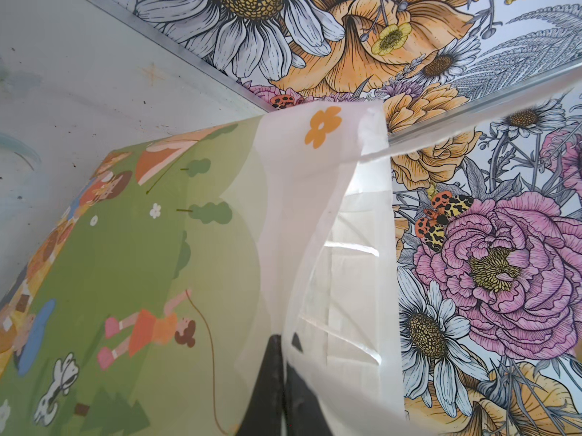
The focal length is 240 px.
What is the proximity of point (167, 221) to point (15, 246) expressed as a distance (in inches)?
6.61

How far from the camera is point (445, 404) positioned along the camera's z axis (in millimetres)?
640

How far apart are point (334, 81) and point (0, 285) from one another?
557 mm

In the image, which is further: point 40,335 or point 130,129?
point 130,129

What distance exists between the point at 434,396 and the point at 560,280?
1.263 feet

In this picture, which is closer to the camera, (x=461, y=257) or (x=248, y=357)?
(x=248, y=357)

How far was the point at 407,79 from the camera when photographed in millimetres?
525

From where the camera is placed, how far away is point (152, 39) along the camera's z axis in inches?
13.92

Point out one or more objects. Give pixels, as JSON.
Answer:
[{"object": "white paper", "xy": [321, 196]}]

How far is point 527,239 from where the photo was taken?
1.862 feet

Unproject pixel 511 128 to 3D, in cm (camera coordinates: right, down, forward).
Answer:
(52.8, -20.2, 59.5)

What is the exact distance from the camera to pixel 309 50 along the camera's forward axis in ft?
1.407

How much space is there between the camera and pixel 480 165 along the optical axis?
2.060 ft

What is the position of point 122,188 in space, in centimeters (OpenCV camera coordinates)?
(-13.5, -2.2, 19.1)

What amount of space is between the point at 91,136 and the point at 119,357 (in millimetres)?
240

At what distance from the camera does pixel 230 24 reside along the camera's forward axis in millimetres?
368

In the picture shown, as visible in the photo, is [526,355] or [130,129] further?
[526,355]

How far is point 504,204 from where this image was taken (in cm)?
59.5
